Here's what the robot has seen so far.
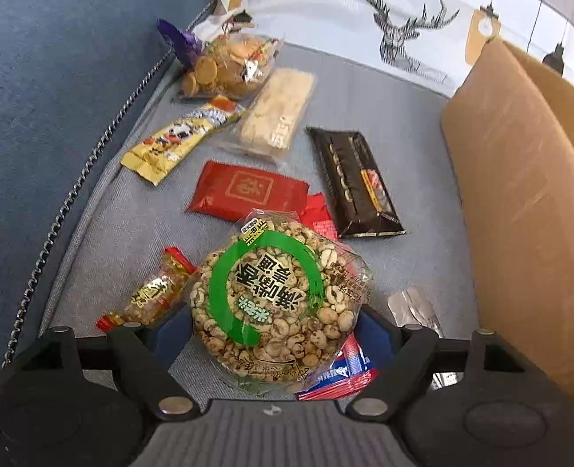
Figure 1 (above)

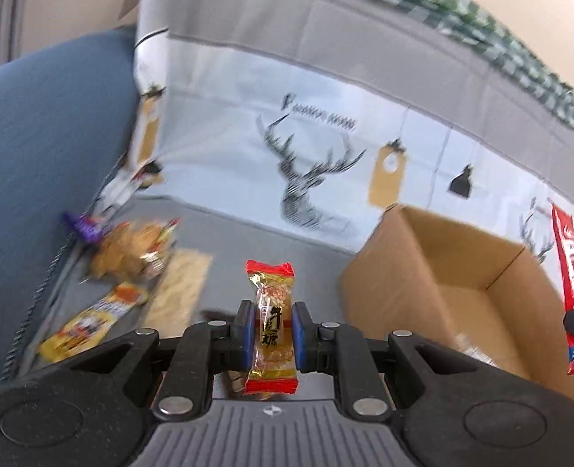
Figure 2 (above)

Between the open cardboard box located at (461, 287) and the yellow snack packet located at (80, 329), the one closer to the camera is the yellow snack packet.
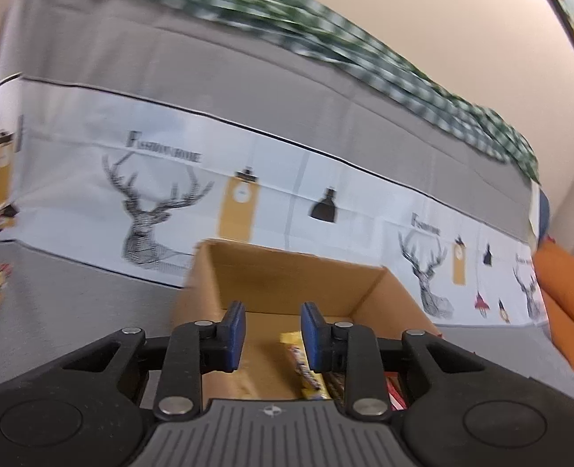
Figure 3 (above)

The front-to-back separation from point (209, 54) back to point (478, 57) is thirteen inches.
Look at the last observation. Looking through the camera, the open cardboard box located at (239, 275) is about fifteen inches away.
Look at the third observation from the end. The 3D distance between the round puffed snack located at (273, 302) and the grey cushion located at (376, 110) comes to eleven inches.
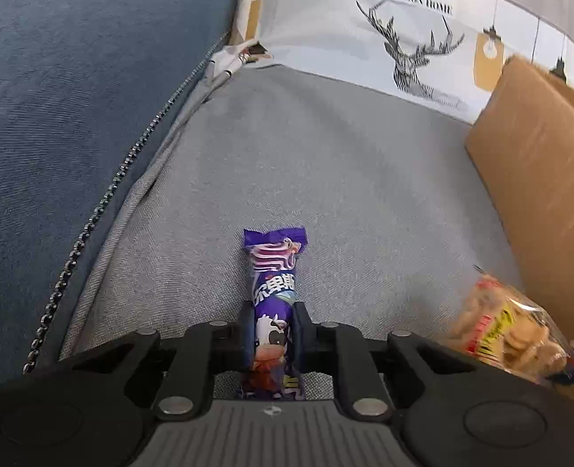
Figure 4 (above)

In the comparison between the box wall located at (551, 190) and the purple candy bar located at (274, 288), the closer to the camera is the purple candy bar.
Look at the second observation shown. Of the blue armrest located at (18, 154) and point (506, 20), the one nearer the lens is the blue armrest located at (18, 154).
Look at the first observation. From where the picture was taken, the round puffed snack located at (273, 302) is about five inches away.
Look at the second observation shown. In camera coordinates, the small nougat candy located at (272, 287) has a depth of six inches.
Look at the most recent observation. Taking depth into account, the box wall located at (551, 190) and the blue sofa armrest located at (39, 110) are thirteen inches apart.
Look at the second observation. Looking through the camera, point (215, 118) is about nineteen inches away.
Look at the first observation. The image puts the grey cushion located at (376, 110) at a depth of thirteen inches.
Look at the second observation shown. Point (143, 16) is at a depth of fourteen inches.
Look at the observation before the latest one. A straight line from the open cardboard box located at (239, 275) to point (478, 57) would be forty inches long.
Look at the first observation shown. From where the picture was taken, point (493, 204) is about ten inches away.
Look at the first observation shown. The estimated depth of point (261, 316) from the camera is five inches.
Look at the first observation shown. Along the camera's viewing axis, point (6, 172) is four inches out.
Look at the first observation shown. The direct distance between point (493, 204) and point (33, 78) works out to thirteen inches.
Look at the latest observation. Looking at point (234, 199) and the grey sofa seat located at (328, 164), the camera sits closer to point (234, 199).
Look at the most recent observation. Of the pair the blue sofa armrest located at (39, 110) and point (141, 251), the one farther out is point (141, 251).
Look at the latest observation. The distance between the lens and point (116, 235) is seven inches.
